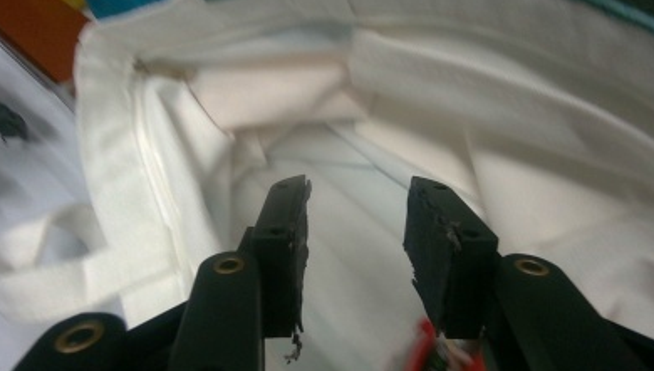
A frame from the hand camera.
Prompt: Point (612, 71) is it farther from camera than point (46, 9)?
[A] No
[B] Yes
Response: A

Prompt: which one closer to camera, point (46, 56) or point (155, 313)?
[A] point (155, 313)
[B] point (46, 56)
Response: A

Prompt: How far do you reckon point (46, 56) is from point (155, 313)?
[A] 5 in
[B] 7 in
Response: B

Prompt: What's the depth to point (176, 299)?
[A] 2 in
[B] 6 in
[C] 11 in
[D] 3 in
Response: B

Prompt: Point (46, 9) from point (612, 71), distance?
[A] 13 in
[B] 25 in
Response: A

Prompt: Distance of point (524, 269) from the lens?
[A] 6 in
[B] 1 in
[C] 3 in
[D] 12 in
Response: C

